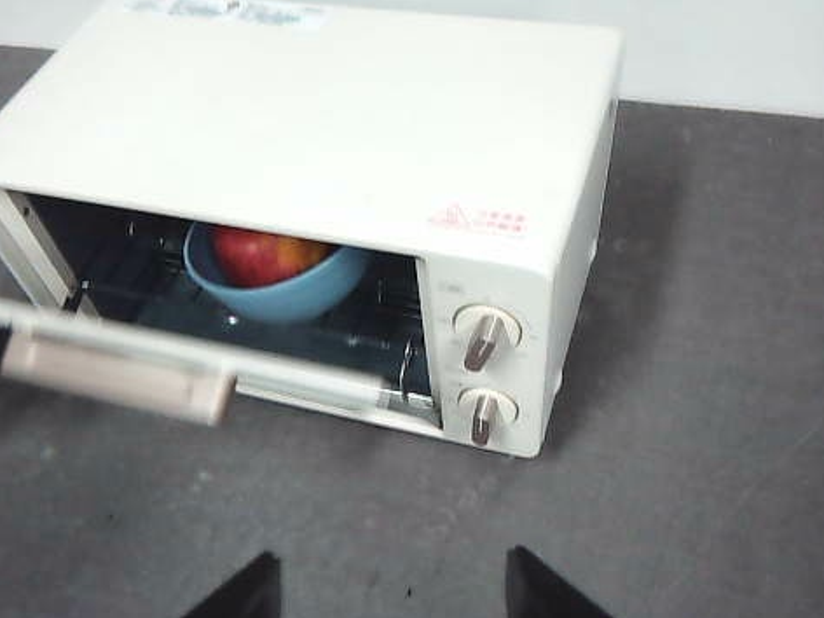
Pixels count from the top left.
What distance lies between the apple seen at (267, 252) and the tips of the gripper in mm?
about 354 millimeters
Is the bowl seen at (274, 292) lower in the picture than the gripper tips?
no
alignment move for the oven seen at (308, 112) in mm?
46 millimeters left and 55 millimeters up
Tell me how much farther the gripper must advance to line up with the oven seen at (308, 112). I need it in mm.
about 372 millimeters
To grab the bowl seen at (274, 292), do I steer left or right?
left
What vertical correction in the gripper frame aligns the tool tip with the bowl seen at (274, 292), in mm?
42 millimeters down
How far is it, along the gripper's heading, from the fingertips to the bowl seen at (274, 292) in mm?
about 341 millimeters
